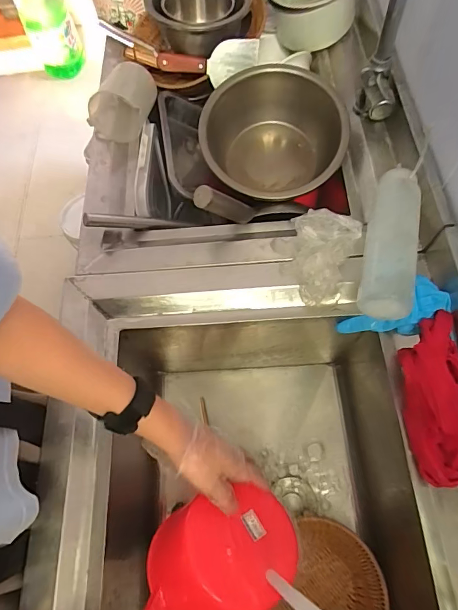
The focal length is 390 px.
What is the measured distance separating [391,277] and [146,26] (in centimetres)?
72.2

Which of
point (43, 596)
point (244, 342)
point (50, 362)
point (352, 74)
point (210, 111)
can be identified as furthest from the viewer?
point (352, 74)

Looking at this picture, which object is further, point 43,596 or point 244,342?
point 244,342

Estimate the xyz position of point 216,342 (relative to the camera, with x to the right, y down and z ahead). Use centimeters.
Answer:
(-2.1, 6.1, 64.3)

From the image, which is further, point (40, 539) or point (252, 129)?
point (252, 129)

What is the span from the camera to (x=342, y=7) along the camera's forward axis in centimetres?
75.7

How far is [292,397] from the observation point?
2.518ft

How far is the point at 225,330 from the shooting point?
0.600 m

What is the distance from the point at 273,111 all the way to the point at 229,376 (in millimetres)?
522

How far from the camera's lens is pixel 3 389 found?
0.450 metres

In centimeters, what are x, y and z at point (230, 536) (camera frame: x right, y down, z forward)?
(0.2, 26.0, 44.1)

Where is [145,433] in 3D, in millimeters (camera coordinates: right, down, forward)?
(-85, 130, 399)

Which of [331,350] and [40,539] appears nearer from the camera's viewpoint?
[40,539]

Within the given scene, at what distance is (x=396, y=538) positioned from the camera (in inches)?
25.76

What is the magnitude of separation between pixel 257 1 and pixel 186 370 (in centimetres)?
76.1

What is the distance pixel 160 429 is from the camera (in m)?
0.401

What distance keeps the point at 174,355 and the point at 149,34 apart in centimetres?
66.4

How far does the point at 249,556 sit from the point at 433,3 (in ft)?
2.459

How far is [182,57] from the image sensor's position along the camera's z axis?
28.92 inches

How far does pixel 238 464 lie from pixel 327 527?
0.274 metres

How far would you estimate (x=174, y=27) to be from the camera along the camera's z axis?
0.701 m

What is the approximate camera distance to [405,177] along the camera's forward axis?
556 millimetres

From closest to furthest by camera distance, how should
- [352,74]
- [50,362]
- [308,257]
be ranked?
[50,362] < [308,257] < [352,74]
